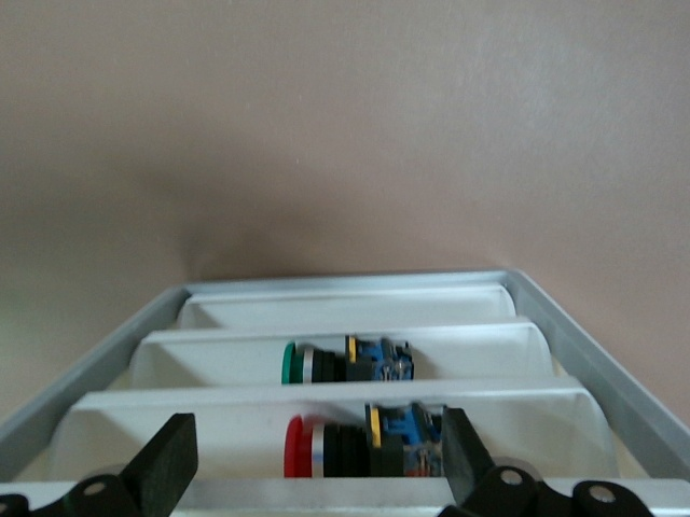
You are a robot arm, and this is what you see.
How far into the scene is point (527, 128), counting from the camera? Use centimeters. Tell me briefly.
Measured from the camera, point (527, 128) is 29.7 centimeters away.
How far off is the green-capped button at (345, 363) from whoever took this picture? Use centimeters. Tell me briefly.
Seen from the camera, the green-capped button at (345, 363) lies at a depth of 25.1 centimeters.
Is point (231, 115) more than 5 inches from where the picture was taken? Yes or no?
yes
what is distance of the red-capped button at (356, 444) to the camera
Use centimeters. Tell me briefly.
The distance from the camera to the red-capped button at (356, 444) is 18.6 centimeters.
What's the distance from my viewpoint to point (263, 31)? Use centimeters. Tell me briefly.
The z-distance from the camera to point (263, 31) is 29.0 centimeters.
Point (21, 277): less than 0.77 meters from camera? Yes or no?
yes
